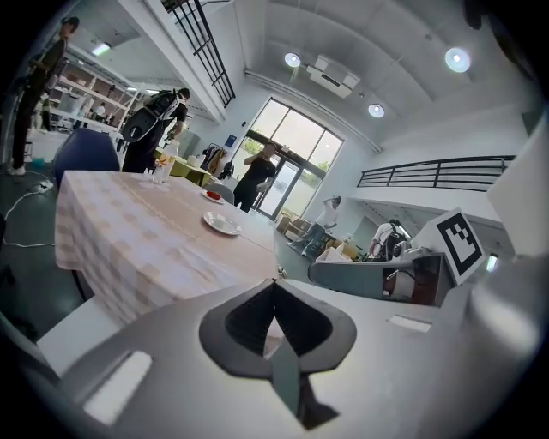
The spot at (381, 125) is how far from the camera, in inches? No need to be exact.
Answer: ~138 in
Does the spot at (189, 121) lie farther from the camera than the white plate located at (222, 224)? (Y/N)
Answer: Y
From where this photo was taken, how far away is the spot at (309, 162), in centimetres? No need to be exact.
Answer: ~445 cm
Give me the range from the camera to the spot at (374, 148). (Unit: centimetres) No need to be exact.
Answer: ~399 cm
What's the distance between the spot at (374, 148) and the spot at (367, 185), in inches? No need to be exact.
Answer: ~65 in
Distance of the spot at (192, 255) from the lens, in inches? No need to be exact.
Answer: ~9 in
